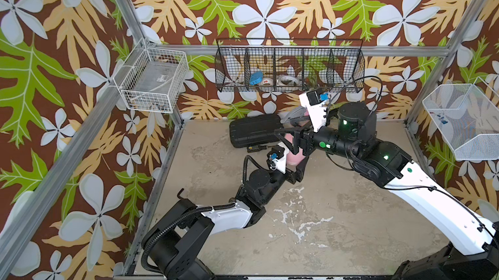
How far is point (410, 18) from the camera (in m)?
0.88
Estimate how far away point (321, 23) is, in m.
0.88
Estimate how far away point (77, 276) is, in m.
0.64
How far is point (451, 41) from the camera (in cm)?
93.0
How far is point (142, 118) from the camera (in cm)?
95.8
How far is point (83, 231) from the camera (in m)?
0.66
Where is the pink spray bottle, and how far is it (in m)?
(292, 159), 0.751 m
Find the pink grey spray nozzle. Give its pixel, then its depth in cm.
(297, 116), 65.0 cm
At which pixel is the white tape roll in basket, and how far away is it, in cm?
(286, 80), 100.7 cm
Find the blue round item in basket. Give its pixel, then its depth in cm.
(255, 78), 97.0 cm
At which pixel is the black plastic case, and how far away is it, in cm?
(254, 130), 111.6 cm
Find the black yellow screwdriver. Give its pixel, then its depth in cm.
(251, 148), 109.3 cm
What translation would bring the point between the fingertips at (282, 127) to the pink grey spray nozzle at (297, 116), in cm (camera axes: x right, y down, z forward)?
4.1, -3.1, 3.1
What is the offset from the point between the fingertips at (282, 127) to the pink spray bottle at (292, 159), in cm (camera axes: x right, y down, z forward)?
3.2, 9.2, 13.1
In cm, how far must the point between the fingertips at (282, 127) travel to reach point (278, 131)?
4.5
